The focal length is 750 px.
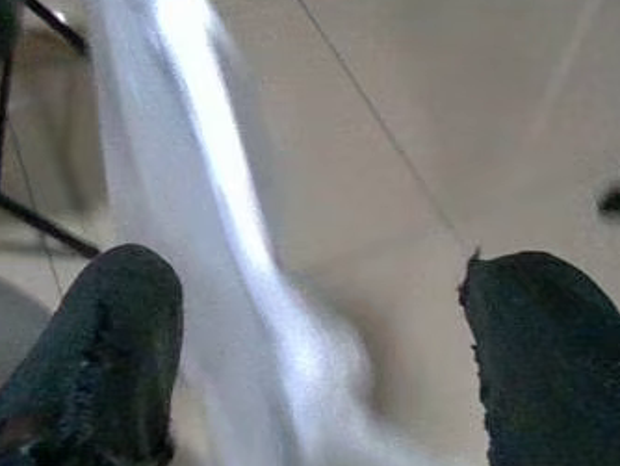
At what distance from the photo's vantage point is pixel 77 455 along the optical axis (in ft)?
0.208

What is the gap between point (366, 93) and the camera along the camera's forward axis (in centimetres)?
125.7

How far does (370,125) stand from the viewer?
122.1 centimetres

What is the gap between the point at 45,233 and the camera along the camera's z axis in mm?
993

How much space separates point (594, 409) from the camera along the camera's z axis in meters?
0.067

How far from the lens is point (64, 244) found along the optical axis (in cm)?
109.0

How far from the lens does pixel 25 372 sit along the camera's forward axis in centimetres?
7.0

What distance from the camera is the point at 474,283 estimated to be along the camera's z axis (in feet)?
0.368

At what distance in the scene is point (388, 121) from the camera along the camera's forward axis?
1.226 meters
